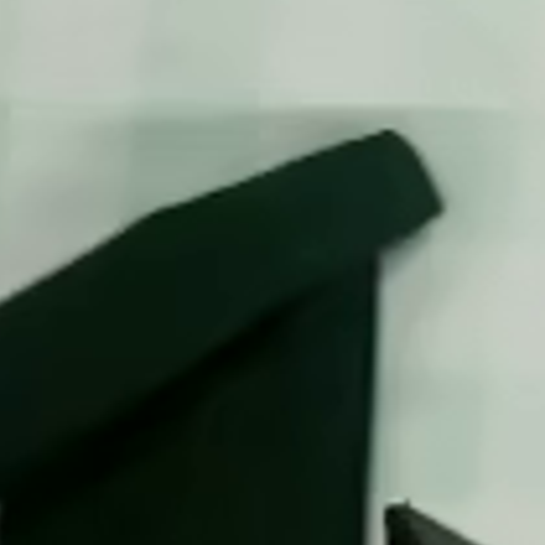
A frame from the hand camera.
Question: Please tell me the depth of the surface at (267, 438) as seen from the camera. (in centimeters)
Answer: 34.7 cm

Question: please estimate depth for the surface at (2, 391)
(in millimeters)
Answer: 347 mm

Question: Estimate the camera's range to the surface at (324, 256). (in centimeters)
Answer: 34.8 cm

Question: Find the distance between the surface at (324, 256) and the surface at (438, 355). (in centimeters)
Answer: 4.4 cm

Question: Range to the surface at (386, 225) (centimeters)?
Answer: 34.9 cm

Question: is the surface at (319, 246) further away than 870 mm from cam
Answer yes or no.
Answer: no

